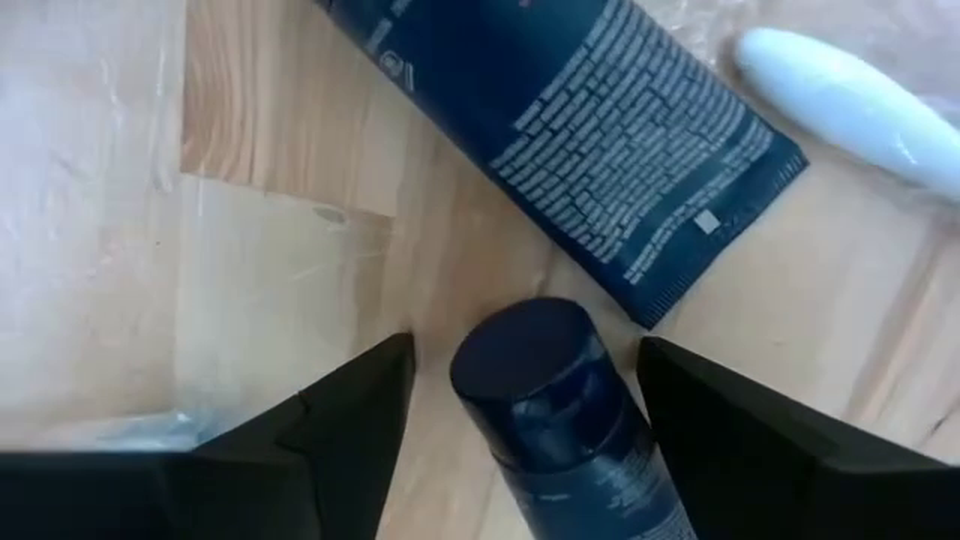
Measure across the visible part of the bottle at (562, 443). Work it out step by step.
True size: about 2.8 cm
Edge pixels: (504, 475), (635, 404)
Size in pixels = sqrt((635 - 504)^2 + (475 - 404)^2) = 149 px
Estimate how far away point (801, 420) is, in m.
0.067
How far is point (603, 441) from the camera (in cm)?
8.7
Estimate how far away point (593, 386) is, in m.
0.085
